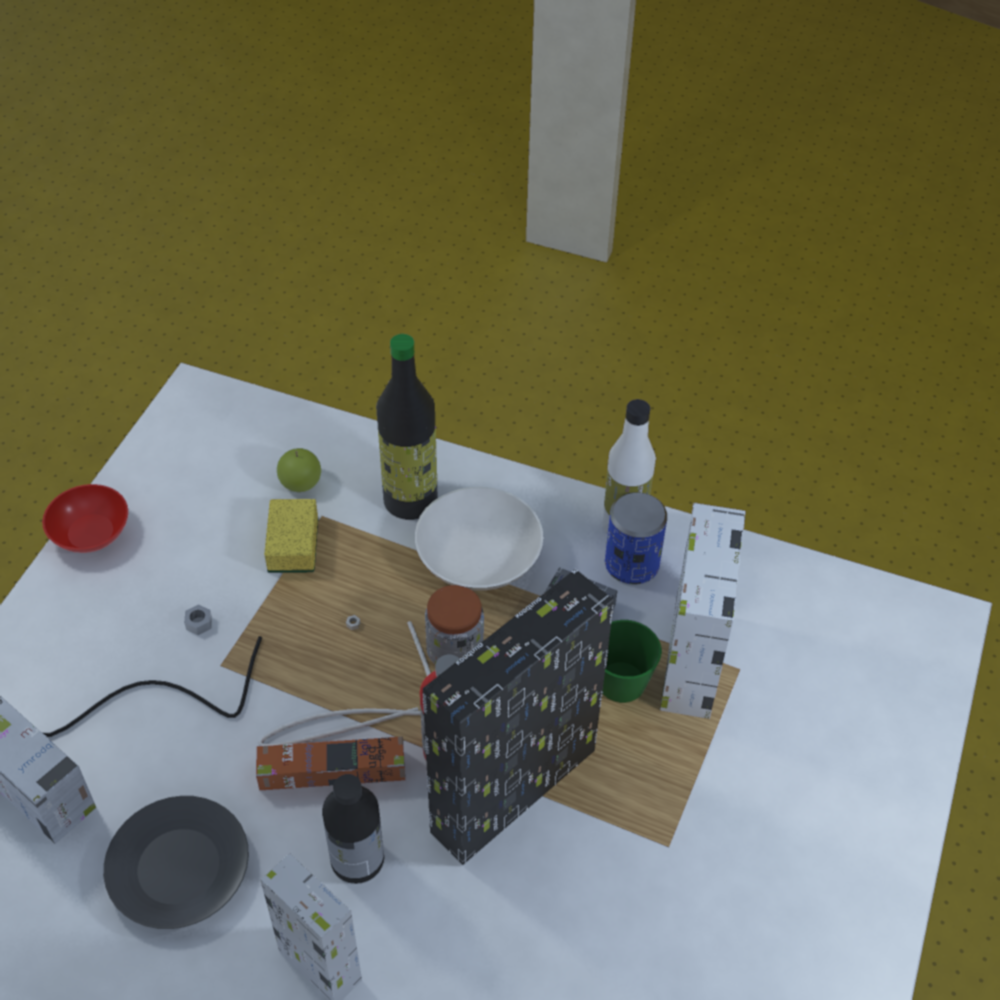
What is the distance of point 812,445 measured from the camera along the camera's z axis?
290.1 cm

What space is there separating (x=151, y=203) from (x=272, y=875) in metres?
2.265

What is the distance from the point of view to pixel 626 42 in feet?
9.225

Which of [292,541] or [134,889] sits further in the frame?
[292,541]

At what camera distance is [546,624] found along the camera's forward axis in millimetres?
1486

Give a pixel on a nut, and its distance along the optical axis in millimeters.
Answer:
(196, 614), 1864 millimeters

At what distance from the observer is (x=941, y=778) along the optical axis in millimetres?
1734

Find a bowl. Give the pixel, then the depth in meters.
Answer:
(85, 518), 1.967 meters

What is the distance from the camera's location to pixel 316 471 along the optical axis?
1.979 metres

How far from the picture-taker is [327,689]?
1.800 metres

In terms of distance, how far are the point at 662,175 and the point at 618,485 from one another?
1761mm

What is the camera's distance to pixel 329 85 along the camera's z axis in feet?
12.029

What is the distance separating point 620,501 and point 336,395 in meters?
1.235

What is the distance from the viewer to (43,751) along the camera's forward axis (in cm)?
162.8

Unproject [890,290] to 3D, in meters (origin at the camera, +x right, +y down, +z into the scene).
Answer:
(0.867, -0.465, 3.200)

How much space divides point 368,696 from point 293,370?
1353 mm

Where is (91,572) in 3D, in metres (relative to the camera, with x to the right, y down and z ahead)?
(-0.542, 0.096, 1.914)

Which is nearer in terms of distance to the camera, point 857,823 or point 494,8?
point 857,823

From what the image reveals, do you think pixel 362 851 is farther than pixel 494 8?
No
